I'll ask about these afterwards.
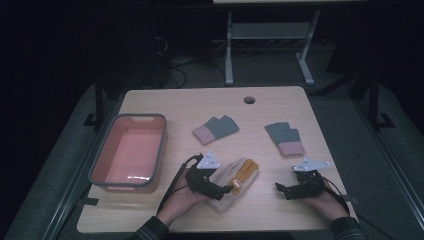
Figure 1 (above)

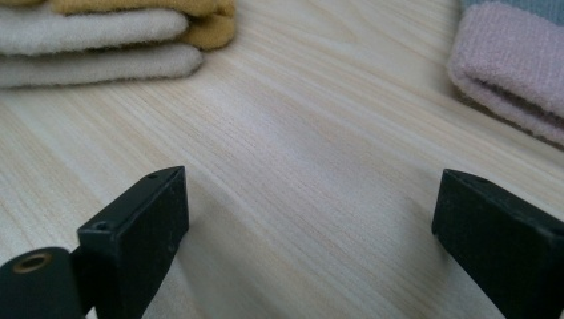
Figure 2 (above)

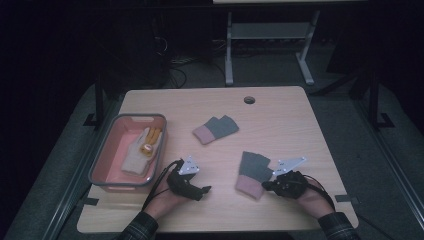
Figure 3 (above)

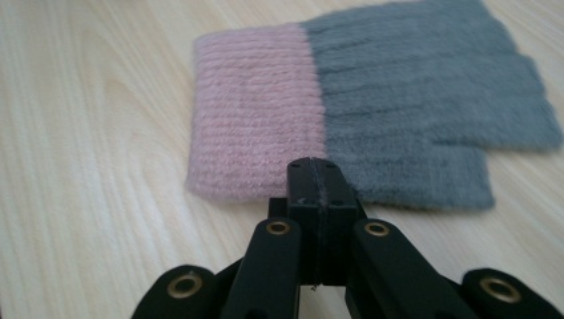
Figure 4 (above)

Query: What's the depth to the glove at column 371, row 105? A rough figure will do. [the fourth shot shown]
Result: 112mm
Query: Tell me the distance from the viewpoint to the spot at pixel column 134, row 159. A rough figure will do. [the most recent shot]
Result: 132mm
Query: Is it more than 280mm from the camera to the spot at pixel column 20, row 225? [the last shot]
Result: no
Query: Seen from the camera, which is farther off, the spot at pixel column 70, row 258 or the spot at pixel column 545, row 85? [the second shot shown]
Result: the spot at pixel column 545, row 85
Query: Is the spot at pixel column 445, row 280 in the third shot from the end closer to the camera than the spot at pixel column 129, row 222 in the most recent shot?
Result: yes
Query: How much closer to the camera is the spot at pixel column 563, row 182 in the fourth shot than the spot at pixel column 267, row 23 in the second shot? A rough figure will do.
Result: 35mm
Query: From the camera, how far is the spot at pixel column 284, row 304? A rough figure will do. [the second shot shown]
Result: 89mm
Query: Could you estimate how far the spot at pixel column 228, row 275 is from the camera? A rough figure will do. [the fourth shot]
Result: 64mm
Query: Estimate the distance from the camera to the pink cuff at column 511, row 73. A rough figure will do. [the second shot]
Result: 106mm
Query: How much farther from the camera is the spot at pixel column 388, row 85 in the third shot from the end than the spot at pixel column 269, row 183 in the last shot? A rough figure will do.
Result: 33mm
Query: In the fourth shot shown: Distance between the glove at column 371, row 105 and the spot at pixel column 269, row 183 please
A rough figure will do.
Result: 51mm
